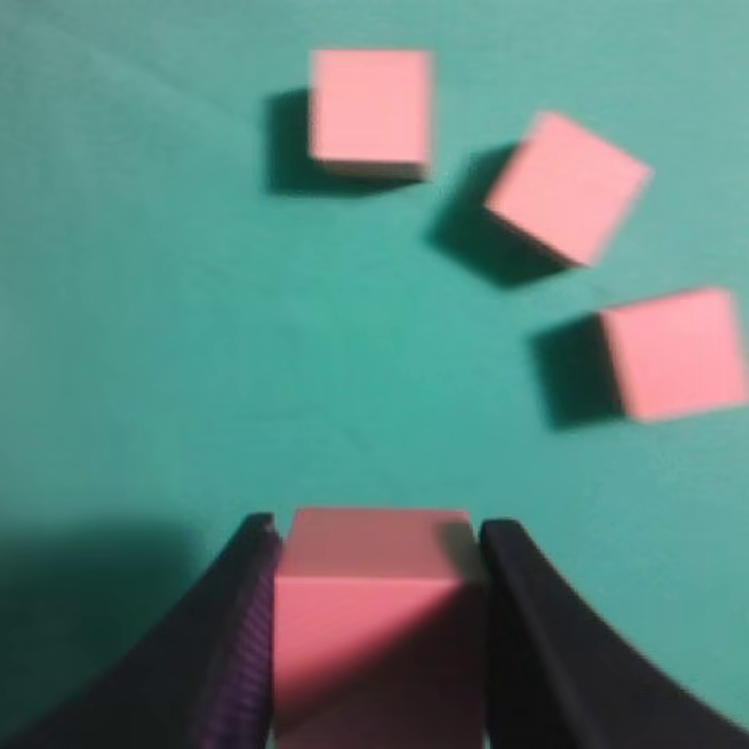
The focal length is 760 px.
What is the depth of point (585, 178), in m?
0.20
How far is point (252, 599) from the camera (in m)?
0.09
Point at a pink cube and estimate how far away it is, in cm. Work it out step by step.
Location: (570, 186)
Edge pixels: (515, 155), (618, 222)
Apparent span = √((618 − 515)² + (222 − 155)²) = 123 px
Real span ≈ 3.2 cm
Distance from the camera = focal length × real span ÷ apparent span = 760 × 3.2 ÷ 123 = 19.8 cm
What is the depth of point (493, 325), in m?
0.23
